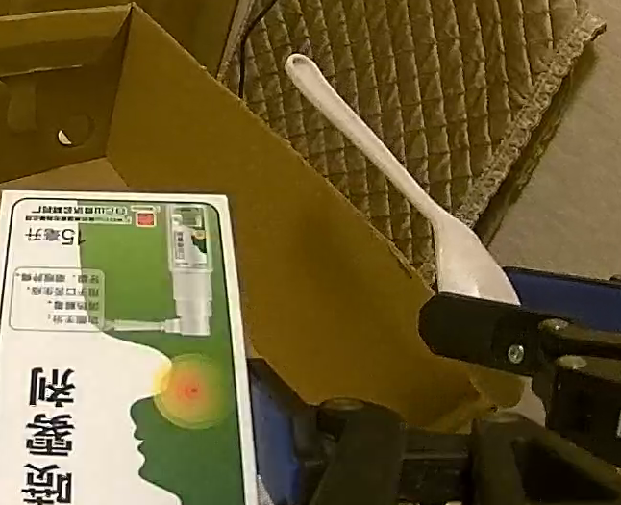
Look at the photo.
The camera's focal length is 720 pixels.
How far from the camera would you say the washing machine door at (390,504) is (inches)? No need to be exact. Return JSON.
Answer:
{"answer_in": null}
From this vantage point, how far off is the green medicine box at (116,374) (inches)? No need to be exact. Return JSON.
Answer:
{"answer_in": 5}
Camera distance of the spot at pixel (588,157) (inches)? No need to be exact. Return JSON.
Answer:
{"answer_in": 29}
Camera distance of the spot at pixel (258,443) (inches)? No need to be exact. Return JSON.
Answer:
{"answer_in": 5}
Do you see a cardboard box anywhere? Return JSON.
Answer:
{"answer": true}
